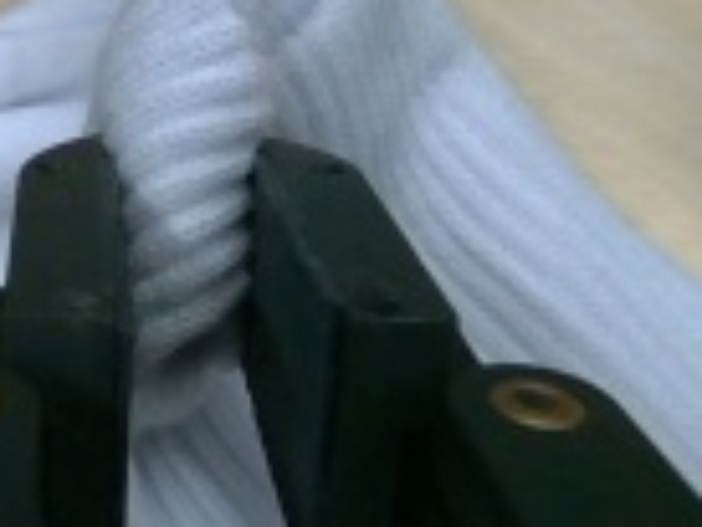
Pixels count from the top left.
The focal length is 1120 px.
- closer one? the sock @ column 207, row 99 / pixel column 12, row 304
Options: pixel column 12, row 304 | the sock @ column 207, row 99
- pixel column 12, row 304
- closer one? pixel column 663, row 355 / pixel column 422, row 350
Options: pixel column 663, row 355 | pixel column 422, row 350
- pixel column 422, row 350
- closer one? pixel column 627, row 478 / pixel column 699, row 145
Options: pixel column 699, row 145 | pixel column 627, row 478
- pixel column 627, row 478
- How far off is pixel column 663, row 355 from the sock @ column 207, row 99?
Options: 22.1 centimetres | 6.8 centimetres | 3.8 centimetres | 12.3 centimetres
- 6.8 centimetres
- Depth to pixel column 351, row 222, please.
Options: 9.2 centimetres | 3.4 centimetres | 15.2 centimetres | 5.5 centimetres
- 9.2 centimetres
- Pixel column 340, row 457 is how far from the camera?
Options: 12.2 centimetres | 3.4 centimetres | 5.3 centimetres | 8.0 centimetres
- 8.0 centimetres
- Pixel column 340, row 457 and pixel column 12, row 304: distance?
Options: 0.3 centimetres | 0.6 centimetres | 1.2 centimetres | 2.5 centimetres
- 2.5 centimetres
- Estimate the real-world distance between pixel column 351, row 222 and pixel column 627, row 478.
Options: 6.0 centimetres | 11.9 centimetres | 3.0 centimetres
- 3.0 centimetres
